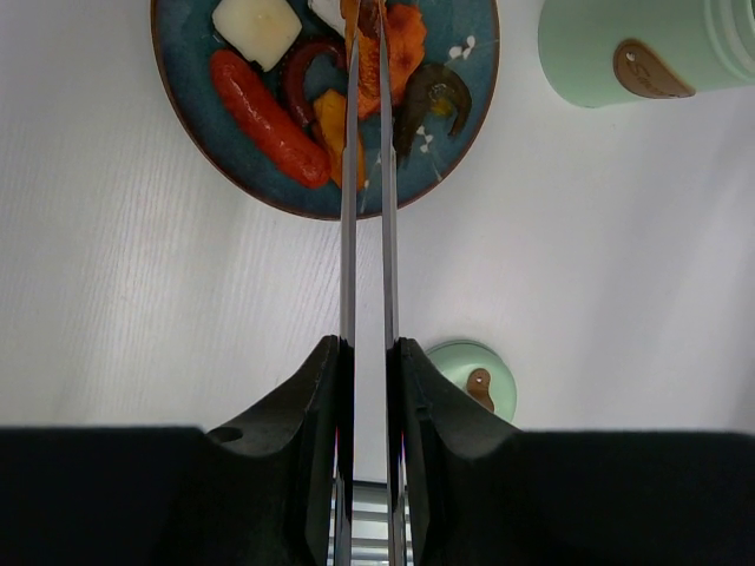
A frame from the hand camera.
**Question:** Could a parallel gripper set to 11 millimeters close around the food @ (x=248, y=99)? Answer yes or no.
**Answer:** no

**Question:** distance camera the dark blue plate
Answer in mm.
**Answer:** 304

**Question:** Please report the distance between the lens and the food @ (x=248, y=99). Answer in mm.
**Answer:** 269

**Question:** The food @ (x=248, y=99) — how long is it in mm?
**Answer:** 94

